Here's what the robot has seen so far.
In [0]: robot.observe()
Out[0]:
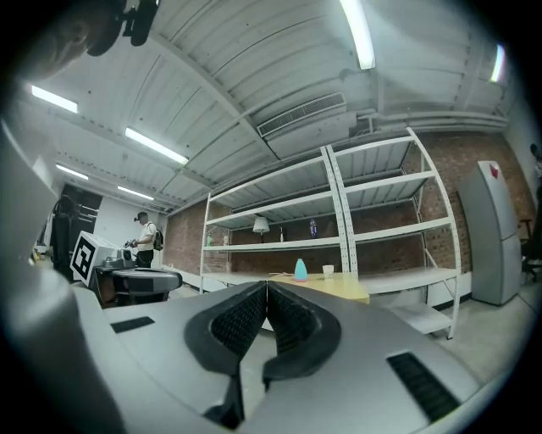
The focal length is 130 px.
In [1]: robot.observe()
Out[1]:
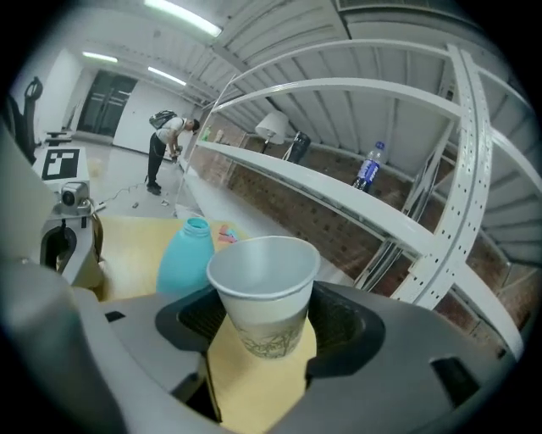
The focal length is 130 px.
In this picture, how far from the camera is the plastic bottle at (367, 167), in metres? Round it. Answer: 0.3 m
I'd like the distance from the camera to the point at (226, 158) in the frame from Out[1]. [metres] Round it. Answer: 2.0 m
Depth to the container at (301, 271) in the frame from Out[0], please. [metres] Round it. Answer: 0.8 m
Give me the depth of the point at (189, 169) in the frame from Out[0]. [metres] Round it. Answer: 2.7 m
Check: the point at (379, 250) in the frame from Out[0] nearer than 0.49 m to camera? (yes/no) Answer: no
